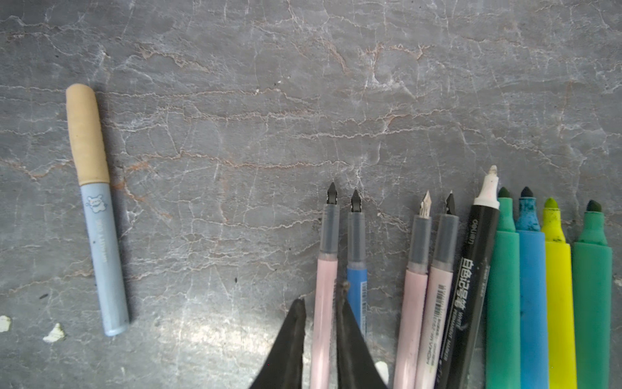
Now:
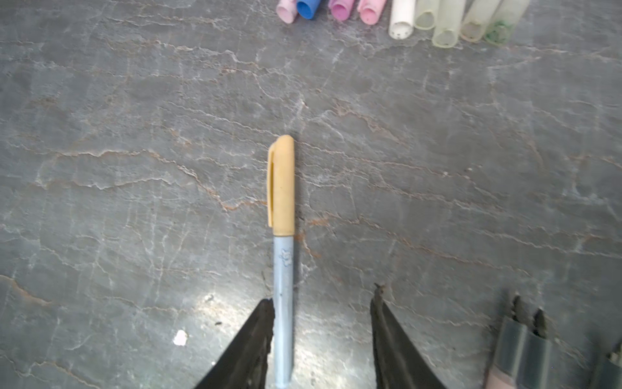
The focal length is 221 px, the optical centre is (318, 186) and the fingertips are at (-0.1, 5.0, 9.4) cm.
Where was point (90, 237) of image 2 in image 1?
out of view
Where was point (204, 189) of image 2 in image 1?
[7, 164]
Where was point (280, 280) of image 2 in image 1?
[91, 228]
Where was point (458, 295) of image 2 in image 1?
[286, 199]
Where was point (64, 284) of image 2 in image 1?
out of view
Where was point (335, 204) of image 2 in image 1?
[153, 144]
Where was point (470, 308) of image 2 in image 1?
[299, 208]
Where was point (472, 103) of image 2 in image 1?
[272, 21]
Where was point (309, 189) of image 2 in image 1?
[123, 136]
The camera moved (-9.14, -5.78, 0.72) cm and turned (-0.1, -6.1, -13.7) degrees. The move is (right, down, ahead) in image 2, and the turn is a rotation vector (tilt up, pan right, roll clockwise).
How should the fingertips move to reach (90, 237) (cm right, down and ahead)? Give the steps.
In image 1: out of view, so can't triangulate
Depth ≈ 14.6 cm
Right of the camera ≈ -15.2 cm
Down from the camera ≈ 3.2 cm
From the fingertips = (right, down, depth) - fingertips = (-15.2, 3.2, 14.6) - (-0.1, 5.0, 9.4) = (-15.1, -1.8, 5.2) cm
Is that point where the fingertips would close? no
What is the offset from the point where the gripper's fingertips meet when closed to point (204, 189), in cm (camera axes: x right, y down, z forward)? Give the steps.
In image 1: (7, 164)
Lens distortion: small
With the camera's turn undone = (7, 164) rotated by (0.1, 6.1, 13.7) degrees = (80, 105)
Disparity in x = 80 - 204 = -124 px
Pixels from centre = 80 - 318 = -238 px
Depth = (focal length × move right - pixels from centre × move ahead) / disparity = (221 × (-9.14) - (-238) × 0.72) / (-124) = (-2019.94 - (-171.36)) / (-124) = -1848.58 / (-124) = 14.9 cm
Right of the camera = (x - centre x) × depth / focal length = (204 - 318) × 14.9 / 221 = -7.7 cm
Down from the camera = (y - centre y) × depth / focal length = (189 - 186) × 14.9 / 221 = 0.2 cm
From the fingertips = (right, down, depth) - fingertips = (-7.7, 0.2, 14.9) - (-0.1, 5.0, 9.4) = (-7.6, -4.8, 5.5) cm
Is that point where the fingertips would close? no
